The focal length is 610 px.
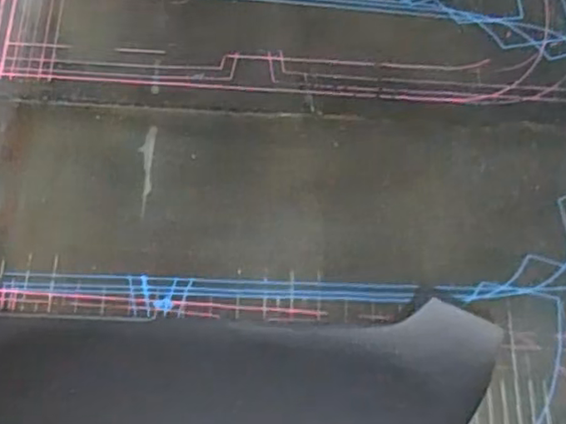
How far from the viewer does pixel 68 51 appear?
1.633ft

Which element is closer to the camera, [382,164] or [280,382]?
[280,382]

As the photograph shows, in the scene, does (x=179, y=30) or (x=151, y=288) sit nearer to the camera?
(x=151, y=288)

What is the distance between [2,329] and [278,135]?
0.260 meters

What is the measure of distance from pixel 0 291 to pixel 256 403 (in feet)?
0.674

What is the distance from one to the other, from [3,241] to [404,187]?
0.315 meters

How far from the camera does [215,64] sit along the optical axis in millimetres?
507

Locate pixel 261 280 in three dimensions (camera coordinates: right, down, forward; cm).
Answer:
(-1.8, 5.1, 46.1)

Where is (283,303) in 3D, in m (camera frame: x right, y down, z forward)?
(-0.002, 0.067, 0.459)

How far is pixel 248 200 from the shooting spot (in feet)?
1.569

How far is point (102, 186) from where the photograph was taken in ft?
1.537

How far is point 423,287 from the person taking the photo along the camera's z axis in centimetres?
47.1

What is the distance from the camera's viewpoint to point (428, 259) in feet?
1.570

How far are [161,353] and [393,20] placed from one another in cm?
33.9

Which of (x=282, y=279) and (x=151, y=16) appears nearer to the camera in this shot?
(x=282, y=279)

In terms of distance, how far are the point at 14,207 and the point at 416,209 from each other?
31.4 centimetres

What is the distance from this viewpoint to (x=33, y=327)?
43.0 cm

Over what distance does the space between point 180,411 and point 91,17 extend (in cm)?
33.2

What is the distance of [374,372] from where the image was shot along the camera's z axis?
0.450m

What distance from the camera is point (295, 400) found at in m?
0.440

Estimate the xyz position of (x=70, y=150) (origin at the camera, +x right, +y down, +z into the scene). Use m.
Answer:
(-0.173, -0.050, 0.474)
